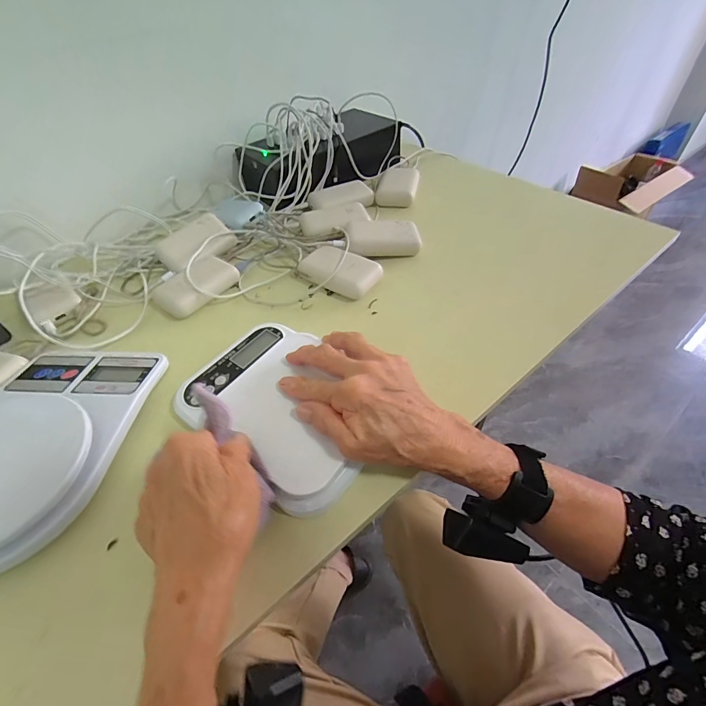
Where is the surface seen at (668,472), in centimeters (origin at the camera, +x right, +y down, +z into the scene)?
(88.6, 33.5, 102.7)

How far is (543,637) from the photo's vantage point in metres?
0.41

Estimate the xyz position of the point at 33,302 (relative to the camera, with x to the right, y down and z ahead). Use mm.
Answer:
(-422, -67, 483)

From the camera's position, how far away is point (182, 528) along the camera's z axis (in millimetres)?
193

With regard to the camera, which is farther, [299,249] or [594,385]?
[594,385]

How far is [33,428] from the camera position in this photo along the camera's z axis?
331 millimetres

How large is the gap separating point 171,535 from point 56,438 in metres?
0.21

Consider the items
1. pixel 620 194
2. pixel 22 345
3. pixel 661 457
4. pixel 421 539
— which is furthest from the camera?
pixel 620 194

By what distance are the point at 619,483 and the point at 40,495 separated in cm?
124.4

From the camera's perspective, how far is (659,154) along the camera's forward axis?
70.51 inches

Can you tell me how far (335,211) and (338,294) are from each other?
17.7 cm

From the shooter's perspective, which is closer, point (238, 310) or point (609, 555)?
point (609, 555)

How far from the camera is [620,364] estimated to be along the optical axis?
1255 millimetres

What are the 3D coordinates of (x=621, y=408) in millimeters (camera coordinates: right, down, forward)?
(846, 175, 1151)

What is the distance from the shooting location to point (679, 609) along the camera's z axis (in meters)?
0.27

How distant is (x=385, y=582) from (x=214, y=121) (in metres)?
1.04

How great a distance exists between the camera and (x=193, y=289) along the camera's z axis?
1.511ft

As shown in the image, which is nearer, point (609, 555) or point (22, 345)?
point (609, 555)

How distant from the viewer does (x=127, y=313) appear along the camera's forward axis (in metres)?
0.48

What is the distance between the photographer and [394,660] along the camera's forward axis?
0.80 m

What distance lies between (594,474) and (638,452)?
157 mm

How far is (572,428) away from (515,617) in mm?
852

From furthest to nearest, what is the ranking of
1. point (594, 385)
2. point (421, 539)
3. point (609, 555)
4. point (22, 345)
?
point (594, 385) > point (421, 539) > point (22, 345) > point (609, 555)
